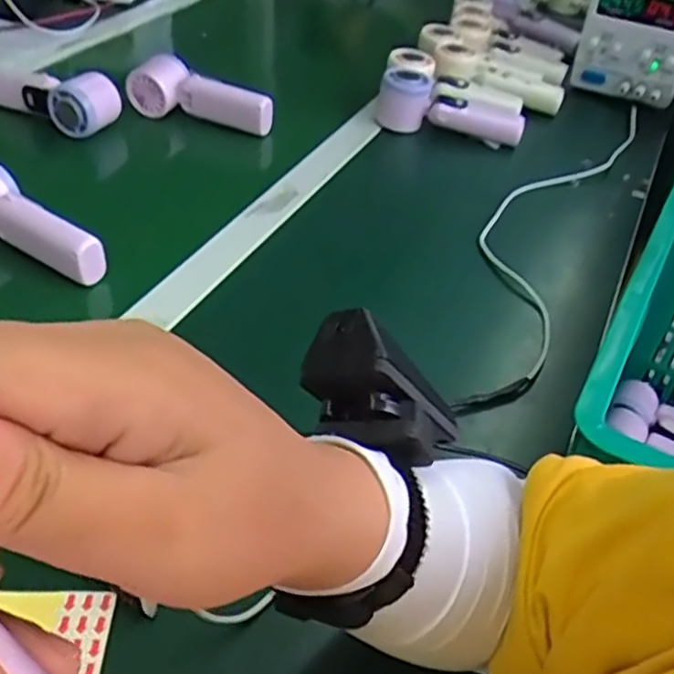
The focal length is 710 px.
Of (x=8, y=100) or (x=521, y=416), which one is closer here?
(x=521, y=416)

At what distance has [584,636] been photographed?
254mm

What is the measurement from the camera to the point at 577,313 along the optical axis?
59.2 cm

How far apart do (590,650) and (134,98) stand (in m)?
0.773

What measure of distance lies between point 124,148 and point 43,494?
766 mm

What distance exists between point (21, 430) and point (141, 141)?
2.499 feet

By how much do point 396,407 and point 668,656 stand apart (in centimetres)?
11.5

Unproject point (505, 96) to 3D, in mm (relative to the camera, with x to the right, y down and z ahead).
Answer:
(200, -286, 838)

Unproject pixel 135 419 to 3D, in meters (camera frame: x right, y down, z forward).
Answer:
(-0.040, 0.017, 0.141)

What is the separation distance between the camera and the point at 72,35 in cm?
98.5

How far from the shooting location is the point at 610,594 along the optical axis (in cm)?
24.7

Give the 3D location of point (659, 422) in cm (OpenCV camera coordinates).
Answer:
(37.9, 10.0, 82.7)

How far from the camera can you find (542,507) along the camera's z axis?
29.7 centimetres

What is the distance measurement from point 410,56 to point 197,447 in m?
0.815

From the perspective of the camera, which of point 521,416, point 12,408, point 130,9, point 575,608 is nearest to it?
point 12,408

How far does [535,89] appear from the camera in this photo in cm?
86.6

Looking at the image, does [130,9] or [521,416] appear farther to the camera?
[130,9]

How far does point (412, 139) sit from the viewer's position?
82.7cm

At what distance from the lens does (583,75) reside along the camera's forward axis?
36.66 inches

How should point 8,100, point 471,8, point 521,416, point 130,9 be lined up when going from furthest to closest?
1. point 130,9
2. point 471,8
3. point 8,100
4. point 521,416

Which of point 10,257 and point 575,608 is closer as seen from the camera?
point 575,608

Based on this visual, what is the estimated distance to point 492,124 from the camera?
0.806 meters

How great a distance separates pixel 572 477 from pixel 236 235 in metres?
0.490
